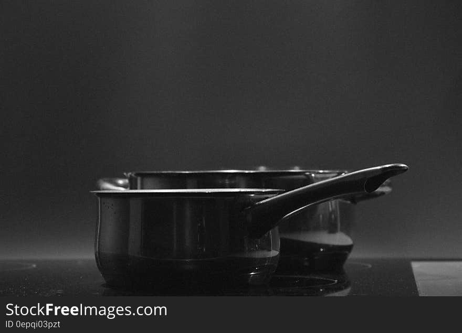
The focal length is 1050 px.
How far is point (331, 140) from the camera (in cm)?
129.0
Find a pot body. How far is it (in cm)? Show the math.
Pixel: (297, 230)
Endpoints: (127, 173), (349, 234)
Size in the image = sqrt((349 - 127)^2 + (234 - 173)^2) = 230 px
Real size ≈ 22.1 cm
Distance = focal length * real size / size in the image = 1050 * 22.1 / 230 = 100.9 cm
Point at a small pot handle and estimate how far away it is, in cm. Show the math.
Pixel: (316, 195)
Endpoints: (247, 221), (406, 165)
Size in the image = sqrt((406 - 247)^2 + (221 - 165)^2) = 169 px
Real size ≈ 13.4 cm
Distance = focal length * real size / size in the image = 1050 * 13.4 / 169 = 83.3 cm
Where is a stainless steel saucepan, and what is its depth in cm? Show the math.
Pixel: (208, 229)
Endpoints: (97, 252), (406, 168)
Size in the image = sqrt((406 - 97)^2 + (252 - 168)^2) = 320 px
Real size ≈ 25.6 cm
Distance = focal length * real size / size in the image = 1050 * 25.6 / 320 = 84.0 cm
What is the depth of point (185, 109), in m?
1.314
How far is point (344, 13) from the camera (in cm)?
129.9
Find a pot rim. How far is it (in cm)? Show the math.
Pixel: (237, 172)
Endpoints: (125, 173), (350, 170)
Size in the image = sqrt((350 - 125)^2 + (173 - 170)^2) = 225 px
Real size ≈ 20.9 cm
Distance = focal length * real size / size in the image = 1050 * 20.9 / 225 = 97.5 cm
